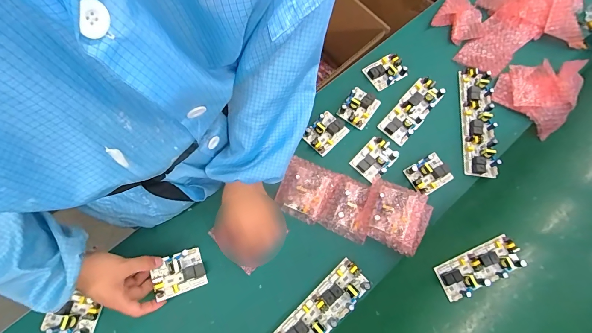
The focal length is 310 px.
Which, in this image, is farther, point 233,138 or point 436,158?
point 436,158

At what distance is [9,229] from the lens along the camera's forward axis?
0.337m

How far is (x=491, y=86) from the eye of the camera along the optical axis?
2.171ft

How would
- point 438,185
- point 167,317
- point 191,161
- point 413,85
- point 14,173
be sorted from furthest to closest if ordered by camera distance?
point 413,85, point 438,185, point 167,317, point 191,161, point 14,173

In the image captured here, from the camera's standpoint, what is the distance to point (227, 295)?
1.703 feet

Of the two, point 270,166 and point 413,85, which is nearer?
point 270,166

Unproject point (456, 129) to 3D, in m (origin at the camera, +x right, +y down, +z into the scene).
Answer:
(0.335, -0.076, 0.635)

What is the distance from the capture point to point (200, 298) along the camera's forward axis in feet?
1.688

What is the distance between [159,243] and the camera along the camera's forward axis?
0.525 m

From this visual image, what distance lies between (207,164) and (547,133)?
0.713 metres

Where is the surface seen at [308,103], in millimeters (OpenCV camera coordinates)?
(18, -91, 442)

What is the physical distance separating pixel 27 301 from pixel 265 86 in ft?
1.250

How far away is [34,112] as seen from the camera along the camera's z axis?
0.664 ft

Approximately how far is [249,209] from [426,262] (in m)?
0.344

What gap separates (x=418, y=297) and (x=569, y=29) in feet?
2.371

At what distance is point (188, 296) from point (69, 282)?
19.2 cm

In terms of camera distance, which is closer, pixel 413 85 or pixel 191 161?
pixel 191 161

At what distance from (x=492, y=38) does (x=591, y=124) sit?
31.1 centimetres

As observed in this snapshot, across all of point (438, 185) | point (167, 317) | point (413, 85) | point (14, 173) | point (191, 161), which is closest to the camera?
point (14, 173)

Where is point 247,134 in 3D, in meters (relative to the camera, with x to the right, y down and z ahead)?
(-0.062, -0.042, 0.393)

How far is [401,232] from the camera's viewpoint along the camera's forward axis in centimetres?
51.4

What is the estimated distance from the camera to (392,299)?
544 millimetres

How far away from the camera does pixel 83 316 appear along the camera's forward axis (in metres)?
0.484
